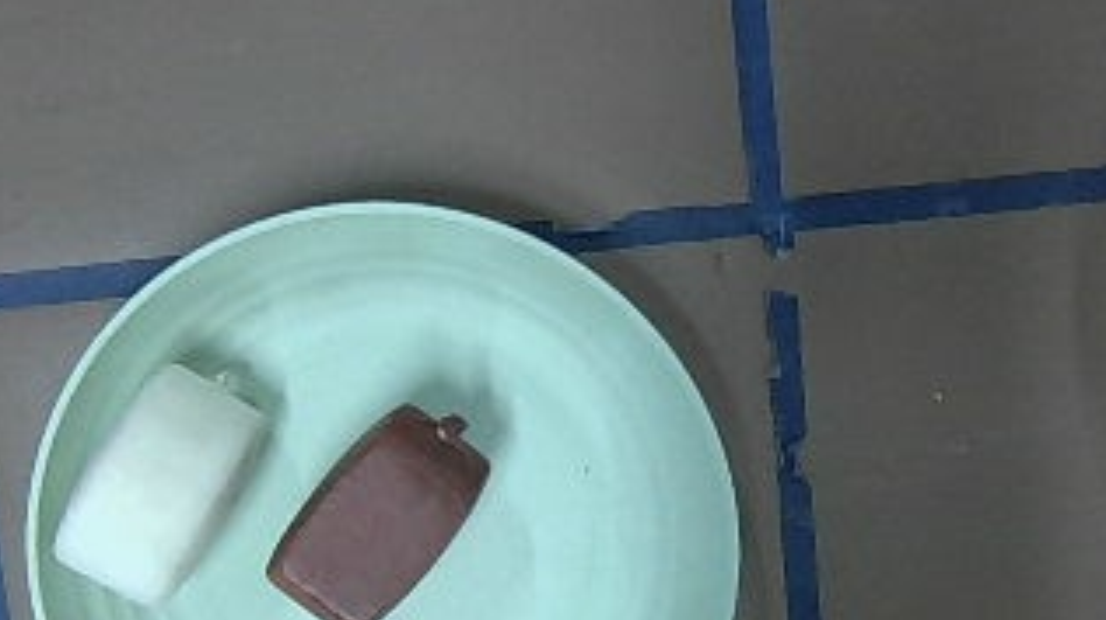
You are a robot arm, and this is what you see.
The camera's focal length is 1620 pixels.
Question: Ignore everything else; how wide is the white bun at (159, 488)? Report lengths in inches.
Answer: 1.5

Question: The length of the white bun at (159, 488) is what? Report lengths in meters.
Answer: 0.065

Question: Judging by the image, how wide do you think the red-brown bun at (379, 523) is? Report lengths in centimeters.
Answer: 3.8

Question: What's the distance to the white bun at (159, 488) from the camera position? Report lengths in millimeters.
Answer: 439

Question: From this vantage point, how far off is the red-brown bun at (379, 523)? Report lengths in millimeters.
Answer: 438

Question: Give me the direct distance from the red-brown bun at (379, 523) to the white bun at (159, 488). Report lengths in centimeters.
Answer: 6.0

